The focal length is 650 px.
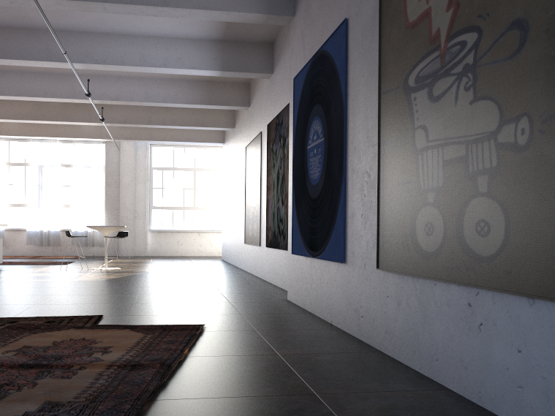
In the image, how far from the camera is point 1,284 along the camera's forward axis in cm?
1001

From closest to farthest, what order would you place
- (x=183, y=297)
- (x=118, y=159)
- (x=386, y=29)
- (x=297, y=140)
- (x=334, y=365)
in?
(x=334, y=365) → (x=386, y=29) → (x=297, y=140) → (x=183, y=297) → (x=118, y=159)

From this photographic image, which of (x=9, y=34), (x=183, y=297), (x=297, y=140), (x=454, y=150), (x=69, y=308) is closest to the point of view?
(x=454, y=150)

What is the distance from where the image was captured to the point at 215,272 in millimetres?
13364

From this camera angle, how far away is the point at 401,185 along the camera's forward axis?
13.9 ft

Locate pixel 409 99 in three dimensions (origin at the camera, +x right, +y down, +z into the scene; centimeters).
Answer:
(84, -69, 414)

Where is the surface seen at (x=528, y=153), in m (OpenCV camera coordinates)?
(1.07, -0.23, 2.77)

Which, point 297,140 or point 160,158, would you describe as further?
point 160,158

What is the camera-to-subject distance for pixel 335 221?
5.86 m

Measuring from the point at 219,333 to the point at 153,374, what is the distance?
1.73 meters

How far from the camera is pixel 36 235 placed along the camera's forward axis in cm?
2071

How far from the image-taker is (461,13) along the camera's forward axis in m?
3.43

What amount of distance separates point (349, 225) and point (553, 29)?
3.02 m

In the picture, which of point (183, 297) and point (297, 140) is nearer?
point (297, 140)

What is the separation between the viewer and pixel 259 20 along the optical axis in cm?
810

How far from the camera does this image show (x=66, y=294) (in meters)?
8.51

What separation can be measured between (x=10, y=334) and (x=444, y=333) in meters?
3.35

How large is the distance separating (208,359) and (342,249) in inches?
71.3

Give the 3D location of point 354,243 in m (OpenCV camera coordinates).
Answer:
(0.63, 0.30, 5.31)

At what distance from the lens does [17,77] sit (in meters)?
12.9

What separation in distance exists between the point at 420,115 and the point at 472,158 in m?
0.74

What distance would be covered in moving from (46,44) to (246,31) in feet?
10.2

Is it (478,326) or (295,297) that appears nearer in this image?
(478,326)
